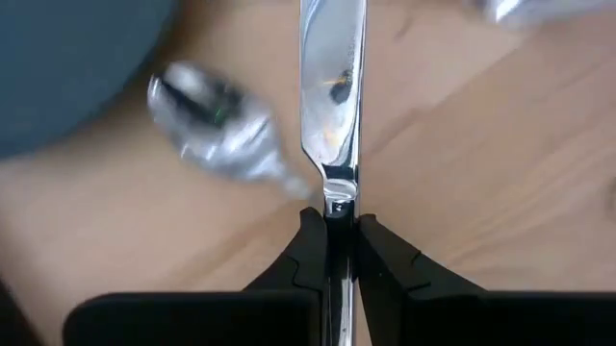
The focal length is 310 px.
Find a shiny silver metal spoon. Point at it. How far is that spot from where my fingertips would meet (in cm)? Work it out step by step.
Where the fingertips would meet: at (339, 230), depth ≈ 11.0 cm
Shiny silver metal spoon: at (215, 120), depth ≈ 12.4 cm
Forward = object depth - fingertip depth = 12.4 - 11.0 = 1.4 cm
Right of the fingertips ≈ -4.8 cm
Down from the fingertips ≈ -4.1 cm
Total distance = √(forward² + right² + down²) = √(1.4² + (-4.8)² + (-4.1)²) = 6.5 cm
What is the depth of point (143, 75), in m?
0.140
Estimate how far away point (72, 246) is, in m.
0.140
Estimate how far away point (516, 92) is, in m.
0.134
